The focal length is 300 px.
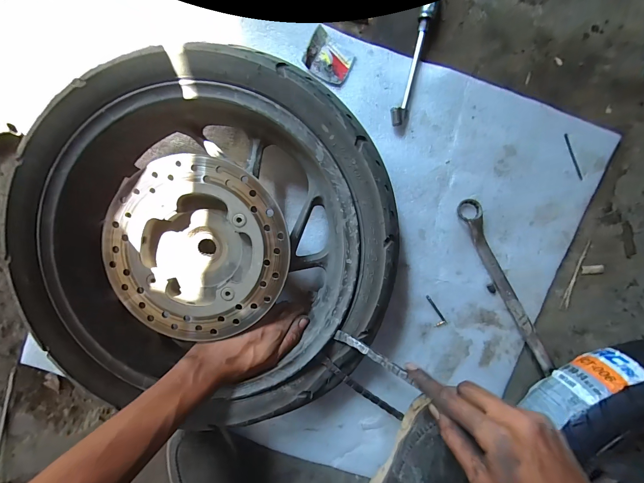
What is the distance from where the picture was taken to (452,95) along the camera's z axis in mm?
440

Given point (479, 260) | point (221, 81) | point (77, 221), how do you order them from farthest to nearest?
point (479, 260) → point (77, 221) → point (221, 81)

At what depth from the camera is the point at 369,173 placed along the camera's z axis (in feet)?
1.12

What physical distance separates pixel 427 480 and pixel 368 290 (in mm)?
264

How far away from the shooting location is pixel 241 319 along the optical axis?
0.36 m

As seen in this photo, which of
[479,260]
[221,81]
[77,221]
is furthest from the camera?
[479,260]

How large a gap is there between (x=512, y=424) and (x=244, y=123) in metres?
0.41

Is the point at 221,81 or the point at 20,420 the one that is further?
the point at 20,420

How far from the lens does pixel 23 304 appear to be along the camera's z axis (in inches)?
13.67

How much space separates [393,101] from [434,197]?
154 millimetres

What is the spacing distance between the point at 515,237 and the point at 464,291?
0.11m

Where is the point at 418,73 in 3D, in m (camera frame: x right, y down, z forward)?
(0.138, -0.241, 0.439)

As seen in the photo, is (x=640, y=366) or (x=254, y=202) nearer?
(x=254, y=202)

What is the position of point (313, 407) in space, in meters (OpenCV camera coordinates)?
(-0.015, 0.270, 0.483)

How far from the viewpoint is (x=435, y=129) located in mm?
448

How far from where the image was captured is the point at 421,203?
459 millimetres

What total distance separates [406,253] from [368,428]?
287mm

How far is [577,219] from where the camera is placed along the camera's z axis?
1.530ft

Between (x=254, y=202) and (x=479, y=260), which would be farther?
(x=479, y=260)

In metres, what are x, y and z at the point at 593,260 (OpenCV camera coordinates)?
(0.419, 0.029, 0.474)

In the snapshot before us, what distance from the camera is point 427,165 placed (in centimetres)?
45.3

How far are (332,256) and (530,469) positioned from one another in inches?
10.66

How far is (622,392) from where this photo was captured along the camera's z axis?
0.37m
